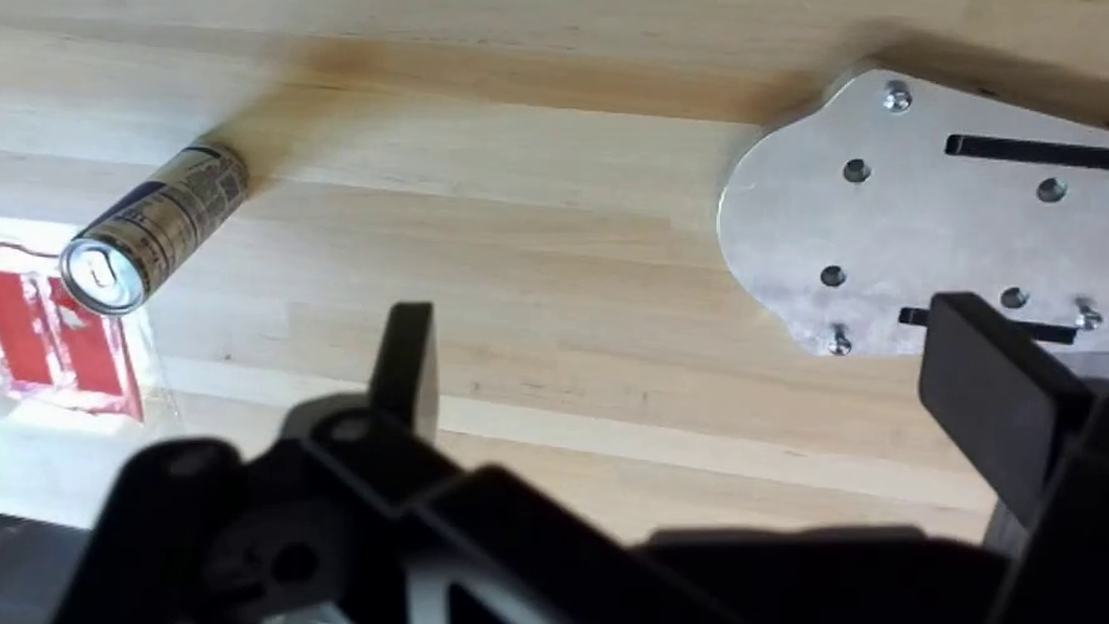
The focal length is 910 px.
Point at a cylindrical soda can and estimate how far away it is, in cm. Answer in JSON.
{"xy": [126, 252], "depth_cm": 50.2}
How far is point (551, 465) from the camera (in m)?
0.686
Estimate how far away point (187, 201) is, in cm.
55.4
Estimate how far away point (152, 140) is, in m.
0.619
